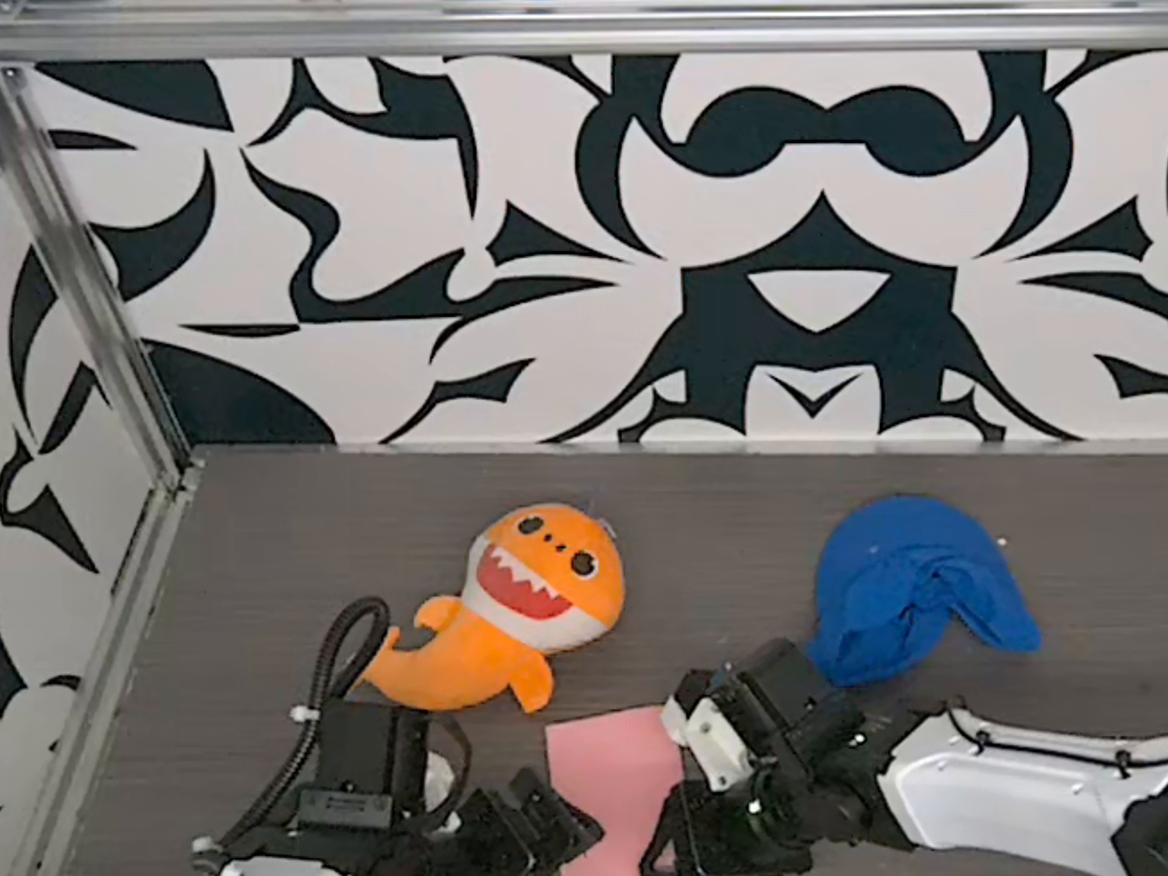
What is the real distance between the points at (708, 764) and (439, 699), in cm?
25.3
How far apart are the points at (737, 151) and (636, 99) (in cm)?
8.7
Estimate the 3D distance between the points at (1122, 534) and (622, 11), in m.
0.619
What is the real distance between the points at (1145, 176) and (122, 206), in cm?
82.0
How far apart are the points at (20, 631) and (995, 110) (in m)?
0.843
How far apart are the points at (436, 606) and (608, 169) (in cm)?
37.1
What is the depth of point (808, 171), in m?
1.072
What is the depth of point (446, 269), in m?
1.146
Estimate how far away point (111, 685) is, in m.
1.123
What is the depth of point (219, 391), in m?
1.230
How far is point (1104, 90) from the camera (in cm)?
102.5
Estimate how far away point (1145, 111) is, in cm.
103.6
